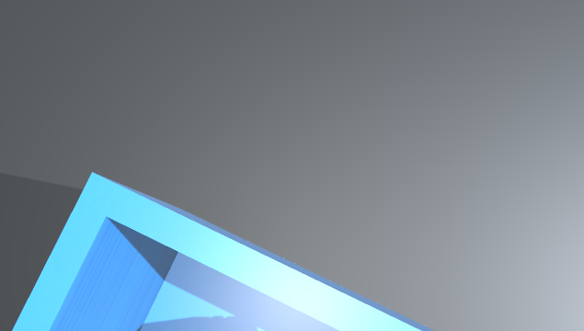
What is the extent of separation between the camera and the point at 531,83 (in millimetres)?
155

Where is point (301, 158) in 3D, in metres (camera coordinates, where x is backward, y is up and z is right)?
(-0.153, 0.002, 0.002)

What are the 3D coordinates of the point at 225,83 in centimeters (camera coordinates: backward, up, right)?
(-15.6, 2.0, -1.6)

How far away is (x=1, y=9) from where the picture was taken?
0.16m

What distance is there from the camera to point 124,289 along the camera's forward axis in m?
0.11

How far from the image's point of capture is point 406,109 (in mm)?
154

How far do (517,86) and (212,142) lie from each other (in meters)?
0.07

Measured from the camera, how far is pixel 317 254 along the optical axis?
150 millimetres

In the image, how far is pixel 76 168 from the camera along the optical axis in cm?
15.3

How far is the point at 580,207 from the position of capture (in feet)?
0.49

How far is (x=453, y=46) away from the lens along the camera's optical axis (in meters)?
0.16

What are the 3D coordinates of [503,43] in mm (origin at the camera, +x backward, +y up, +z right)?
(-156, 28, 49)

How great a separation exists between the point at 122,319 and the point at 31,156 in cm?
5.4

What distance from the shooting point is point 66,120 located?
15.5 centimetres
